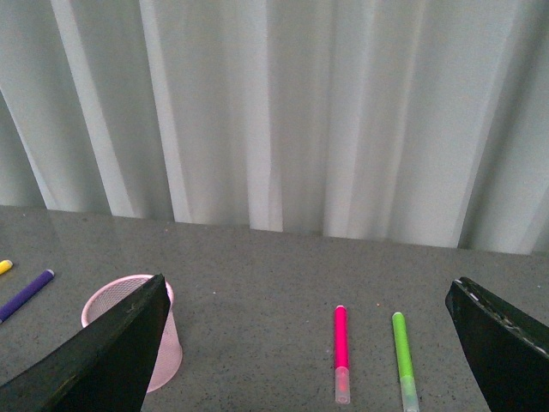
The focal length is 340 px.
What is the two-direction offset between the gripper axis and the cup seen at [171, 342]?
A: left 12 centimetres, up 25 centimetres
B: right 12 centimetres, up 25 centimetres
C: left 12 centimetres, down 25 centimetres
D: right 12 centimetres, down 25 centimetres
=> C
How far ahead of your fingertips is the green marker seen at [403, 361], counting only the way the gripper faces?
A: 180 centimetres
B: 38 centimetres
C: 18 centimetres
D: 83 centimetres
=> C
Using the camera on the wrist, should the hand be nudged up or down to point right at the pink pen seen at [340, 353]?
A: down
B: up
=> A
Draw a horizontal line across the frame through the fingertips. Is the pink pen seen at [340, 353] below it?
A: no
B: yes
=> B
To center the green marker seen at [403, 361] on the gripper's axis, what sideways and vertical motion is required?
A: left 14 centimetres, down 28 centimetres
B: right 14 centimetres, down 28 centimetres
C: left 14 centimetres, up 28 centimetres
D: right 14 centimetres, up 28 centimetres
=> B
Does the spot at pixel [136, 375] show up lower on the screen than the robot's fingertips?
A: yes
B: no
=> A
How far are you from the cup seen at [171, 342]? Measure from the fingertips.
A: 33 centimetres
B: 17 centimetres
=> A
